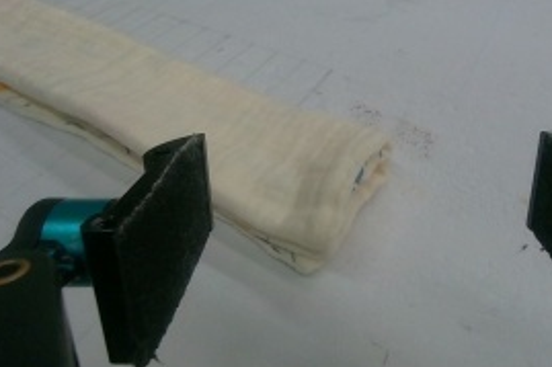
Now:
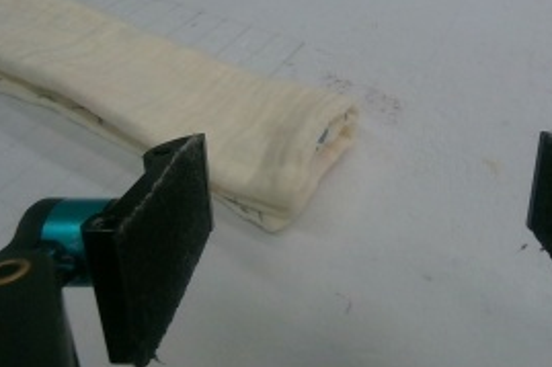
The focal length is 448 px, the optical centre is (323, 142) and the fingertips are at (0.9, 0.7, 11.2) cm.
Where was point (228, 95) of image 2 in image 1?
[258, 127]
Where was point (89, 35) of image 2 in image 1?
[117, 61]
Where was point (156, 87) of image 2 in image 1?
[186, 117]
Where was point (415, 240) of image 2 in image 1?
[452, 286]
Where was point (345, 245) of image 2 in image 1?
[381, 289]
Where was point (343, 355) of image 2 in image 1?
out of view
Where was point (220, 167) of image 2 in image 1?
[252, 205]
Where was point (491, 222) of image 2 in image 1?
[530, 267]
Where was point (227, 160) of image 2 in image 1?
[259, 197]
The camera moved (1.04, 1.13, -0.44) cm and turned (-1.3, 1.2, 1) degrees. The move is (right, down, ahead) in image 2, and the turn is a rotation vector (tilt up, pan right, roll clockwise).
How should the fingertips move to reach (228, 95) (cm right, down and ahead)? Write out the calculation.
Match in image 1: (258, 127)
Lens distortion: small
With the camera's turn undone = (258, 127) rotated by (1.3, -1.2, -1) degrees = (248, 118)
Parallax in y = 118 - 95 = 23 px
Pixels from centre = 118 - 142 = -24 px
Depth = (focal length · move down - pixels from centre · move ahead) / parallax = (448 · 1.13 - (-24) · (-0.44)) / 23 = (506.24 - 10.56) / 23 = 495.68 / 23 = 21.6 cm
Right of the camera = (x - centre x) · depth / focal length = (228 - 323) · 21.6 / 448 = -4.6 cm
Down from the camera = (y - centre y) · depth / focal length = (95 - 142) · 21.6 / 448 = -2.3 cm
Offset = (right, down, depth) - fingertips = (-4.6, -2.3, 21.6) - (0.9, 0.7, 11.2) = (-5.5, -3.0, 10.4) cm
Would closing now pinch that exact spot? no
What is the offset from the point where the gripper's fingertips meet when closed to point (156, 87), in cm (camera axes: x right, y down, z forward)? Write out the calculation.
Match in image 1: (186, 117)
Lens distortion: small
With the camera's turn undone = (186, 117) rotated by (1.3, -1.2, -1) degrees = (175, 109)
Parallax in y = 109 - 87 = 22 px
Pixels from centre = 109 - 142 = -33 px
Depth = (focal length · move down - pixels from centre · move ahead) / parallax = (448 · 1.13 - (-33) · (-0.44)) / 22 = (506.24 - 14.52) / 22 = 491.72 / 22 = 22.4 cm
Right of the camera = (x - centre x) · depth / focal length = (156 - 323) · 22.4 / 448 = -8.3 cm
Down from the camera = (y - centre y) · depth / focal length = (87 - 142) · 22.4 / 448 = -2.8 cm
Offset = (right, down, depth) - fingertips = (-8.3, -2.8, 22.4) - (0.9, 0.7, 11.2) = (-9.2, -3.5, 11.2) cm
Would closing now pinch that exact spot? no
